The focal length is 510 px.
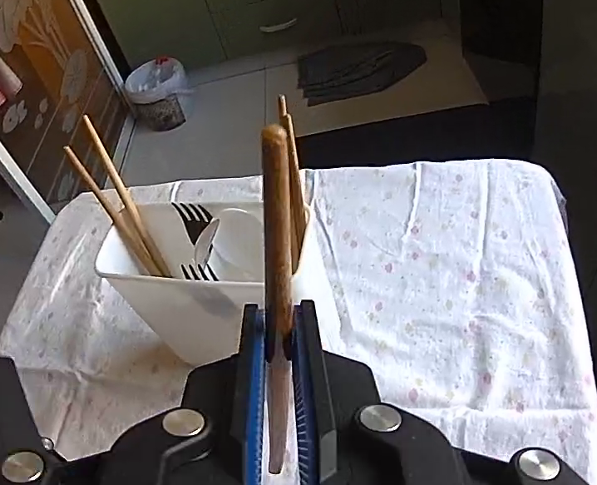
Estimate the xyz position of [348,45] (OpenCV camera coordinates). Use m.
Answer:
(0.211, -0.795, 1.969)

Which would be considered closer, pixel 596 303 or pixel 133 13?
pixel 596 303

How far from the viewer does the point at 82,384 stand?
0.454m

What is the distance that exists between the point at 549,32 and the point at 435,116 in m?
0.720

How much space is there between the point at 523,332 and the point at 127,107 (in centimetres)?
190.6

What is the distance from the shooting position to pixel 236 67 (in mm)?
2011

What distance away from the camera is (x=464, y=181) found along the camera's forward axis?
0.506 m

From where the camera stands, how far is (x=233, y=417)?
0.268 ft

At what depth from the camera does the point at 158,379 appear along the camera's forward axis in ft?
1.455

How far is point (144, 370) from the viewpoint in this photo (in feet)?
1.483

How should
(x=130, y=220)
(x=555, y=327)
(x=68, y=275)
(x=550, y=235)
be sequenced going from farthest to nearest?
(x=68, y=275)
(x=550, y=235)
(x=555, y=327)
(x=130, y=220)

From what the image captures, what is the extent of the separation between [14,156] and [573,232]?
138.9 cm

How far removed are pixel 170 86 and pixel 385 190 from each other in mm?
1474

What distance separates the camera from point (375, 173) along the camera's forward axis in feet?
1.776

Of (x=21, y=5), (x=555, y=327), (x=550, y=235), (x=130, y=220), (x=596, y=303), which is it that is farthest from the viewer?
(x=21, y=5)

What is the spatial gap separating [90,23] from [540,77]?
153.6 centimetres

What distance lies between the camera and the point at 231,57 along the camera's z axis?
1.957 meters

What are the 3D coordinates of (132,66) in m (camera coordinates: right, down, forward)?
(-0.680, -0.715, 1.943)

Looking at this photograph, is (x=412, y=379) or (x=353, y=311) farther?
(x=353, y=311)

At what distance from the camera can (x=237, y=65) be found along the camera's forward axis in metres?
2.006

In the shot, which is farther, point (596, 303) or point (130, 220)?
point (596, 303)

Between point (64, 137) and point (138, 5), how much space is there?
63.5 cm

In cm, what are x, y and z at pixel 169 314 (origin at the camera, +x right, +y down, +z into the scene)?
(-9.1, 5.2, 35.3)
